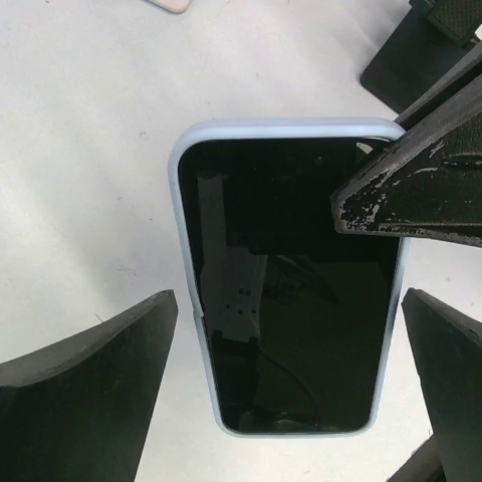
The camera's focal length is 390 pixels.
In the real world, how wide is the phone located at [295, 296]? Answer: Around 3 in.
